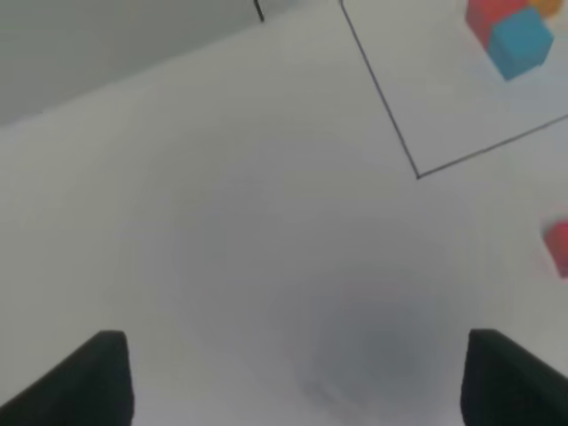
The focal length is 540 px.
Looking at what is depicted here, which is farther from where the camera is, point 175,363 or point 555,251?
point 175,363

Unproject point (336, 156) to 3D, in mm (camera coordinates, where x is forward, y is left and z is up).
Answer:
(543, -54, 54)

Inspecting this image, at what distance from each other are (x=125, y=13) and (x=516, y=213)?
16.32 inches

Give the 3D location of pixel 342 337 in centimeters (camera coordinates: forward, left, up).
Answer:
(48.9, -5.4, -11.5)

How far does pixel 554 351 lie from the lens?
44.4cm

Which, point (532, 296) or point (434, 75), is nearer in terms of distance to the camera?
point (532, 296)

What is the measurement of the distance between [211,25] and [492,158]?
32.3cm

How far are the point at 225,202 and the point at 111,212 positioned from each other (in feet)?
0.436

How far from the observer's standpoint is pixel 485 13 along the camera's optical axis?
1.702ft

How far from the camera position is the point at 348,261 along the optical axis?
50.9 centimetres

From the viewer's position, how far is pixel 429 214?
1.648 feet

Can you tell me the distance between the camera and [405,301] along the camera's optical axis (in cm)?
48.5

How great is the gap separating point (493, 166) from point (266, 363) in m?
0.277

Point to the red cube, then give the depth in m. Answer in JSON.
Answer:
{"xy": [560, 244], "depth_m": 0.435}

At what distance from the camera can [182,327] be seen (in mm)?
531

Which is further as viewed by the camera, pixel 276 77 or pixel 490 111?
pixel 276 77

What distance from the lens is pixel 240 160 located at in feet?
1.872

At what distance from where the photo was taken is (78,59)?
572 mm
